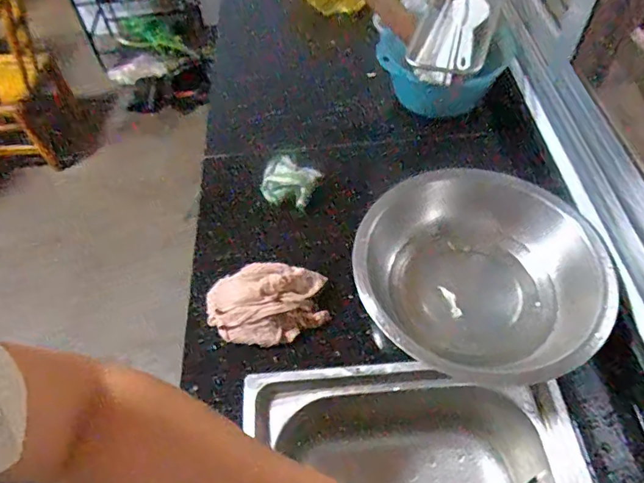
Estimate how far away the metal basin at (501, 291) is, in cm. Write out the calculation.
Endpoints: (353, 277), (616, 277)
Physical span ≈ 36.4 cm
Apparent span = 616 - 353 = 263 px
Focal length ≈ 480 px
Depth = focal length · physical span / apparent span = 480 · 36.4 / 263 = 66.4 cm
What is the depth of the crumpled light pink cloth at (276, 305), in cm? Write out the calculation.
Endpoints: (206, 314), (330, 314)
Physical span ≈ 17.2 cm
Apparent span = 330 - 206 = 124 px
Depth = focal length · physical span / apparent span = 480 · 17.2 / 124 = 66.6 cm
